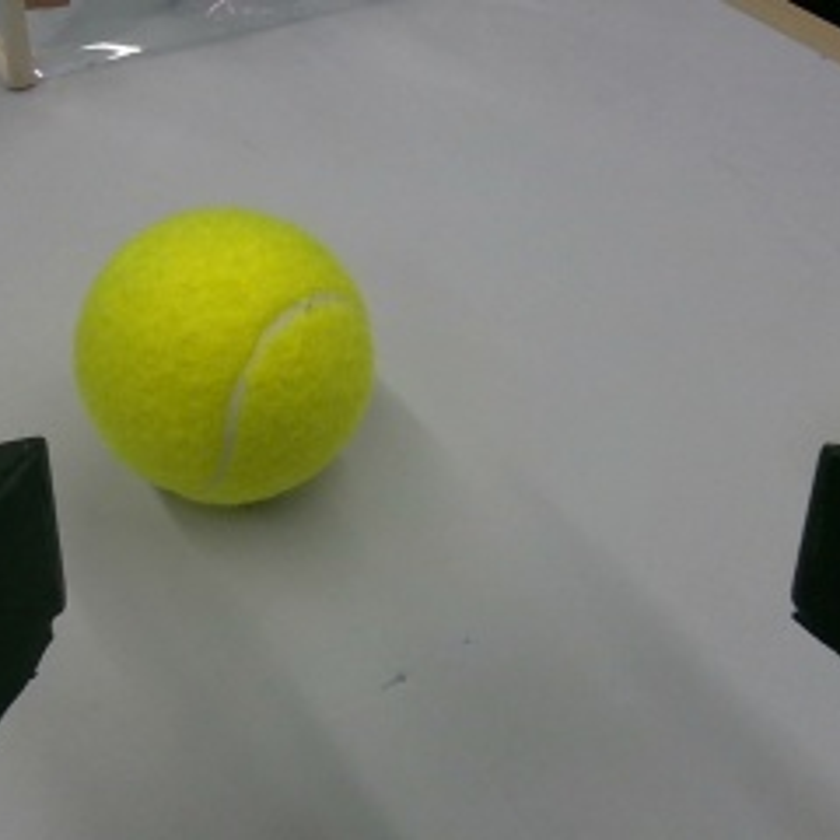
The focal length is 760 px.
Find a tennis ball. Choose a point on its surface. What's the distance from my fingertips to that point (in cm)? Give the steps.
Where the fingertips would meet: pixel (422, 477), depth ≈ 11.2 cm
Tennis ball: pixel (222, 330), depth ≈ 14.4 cm
Forward = object depth − fingertip depth = 14.4 − 11.2 = 3.2 cm
Right of the fingertips ≈ -3.5 cm
Down from the fingertips ≈ -2.5 cm
Straight-line distance = √(forward² + right² + down²) = √(3.2² + (-3.5)² + (-2.5)²) = 5.4 cm
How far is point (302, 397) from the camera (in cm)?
15.1
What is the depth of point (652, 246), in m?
0.272
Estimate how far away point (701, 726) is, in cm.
16.9
